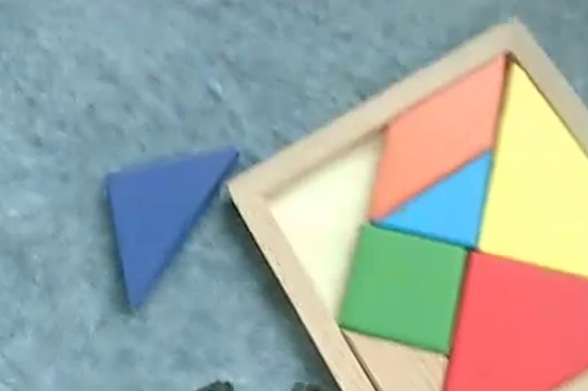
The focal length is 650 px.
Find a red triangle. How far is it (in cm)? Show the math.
Position in the image: (535, 325)
Edges: (478, 253), (559, 385)
Span in pixels = √((559 − 478)² + (385 − 253)²) = 155 px
Physical span ≈ 4.8 cm
Depth = focal length × physical span / span in pixels = 650 × 4.8 / 155 = 20.1 cm
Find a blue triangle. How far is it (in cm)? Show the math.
Position in the image: (161, 197)
Edges: (106, 178), (189, 231)
Span in pixels = √((189 − 106)² + (231 − 178)²) = 98 px
Physical span ≈ 3.5 cm
Depth = focal length × physical span / span in pixels = 650 × 3.5 / 98 = 23.2 cm
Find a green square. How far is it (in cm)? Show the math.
Position in the image: (406, 277)
Edges: (349, 274), (457, 301)
Span in pixels = √((457 − 349)² + (301 − 274)²) = 111 px
Physical span ≈ 3.6 cm
Depth = focal length × physical span / span in pixels = 650 × 3.6 / 111 = 21.1 cm
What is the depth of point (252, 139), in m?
0.238
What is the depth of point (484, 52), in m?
0.228
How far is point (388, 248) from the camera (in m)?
0.216
